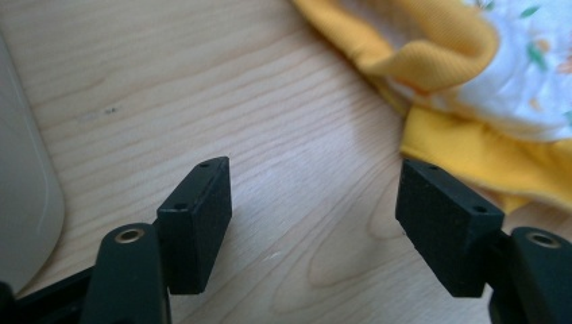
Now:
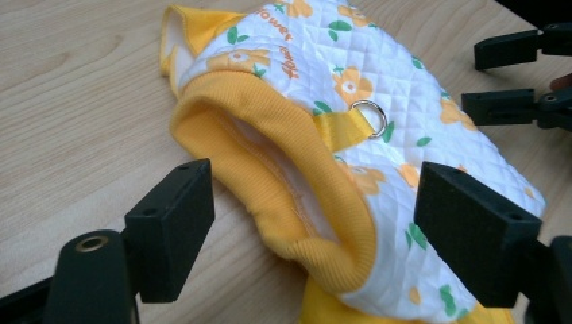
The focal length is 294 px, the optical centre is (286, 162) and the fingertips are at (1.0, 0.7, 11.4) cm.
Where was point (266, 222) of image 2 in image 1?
[367, 58]
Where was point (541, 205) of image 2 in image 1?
out of view
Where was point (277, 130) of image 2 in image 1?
out of view
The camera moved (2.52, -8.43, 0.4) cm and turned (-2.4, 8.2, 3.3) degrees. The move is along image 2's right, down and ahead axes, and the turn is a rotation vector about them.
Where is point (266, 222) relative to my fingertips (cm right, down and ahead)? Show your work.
Match in image 1: (367, 58)
Lens distortion: small
Corrected for the turn = (367, 58) rotated by (2.4, -8.2, -3.3) degrees = (318, 44)
Shift in y = 44 − 222 = -178 px
Pixels from centre = 44 − 162 = -118 px
Depth = (focal length × move down − pixels from centre × move ahead) ÷ shift = (294 × (-8.43) − (-118) × 0.4) ÷ (-178) = (-2478.42 − (-47.2)) ÷ (-178) = -2431.22 ÷ (-178) = 13.7 cm
Right of the camera = (x − centre x) × depth ÷ focal length = (266 − 286) × 13.7 ÷ 294 = -0.9 cm
Down from the camera = (y − centre y) × depth ÷ focal length = (222 − 162) × 13.7 ÷ 294 = 2.8 cm
From the fingertips = (right, down, depth) − fingertips = (-0.9, 2.8, 13.7) − (1.0, 0.7, 11.4) = (-1.9, 2.1, 2.3) cm
If I closed now, would that point be between the fingertips? no
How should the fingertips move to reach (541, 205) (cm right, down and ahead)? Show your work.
Match in image 1: out of view, so can't triangulate
Depth ≈ 15.6 cm
Right of the camera ≈ 13.7 cm
Down from the camera ≈ 2.3 cm
From the fingertips = (right, down, depth) − fingertips = (13.7, 2.3, 15.6) − (1.0, 0.7, 11.4) = (12.7, 1.6, 4.2) cm
If I closed now, would that point be between the fingertips? no
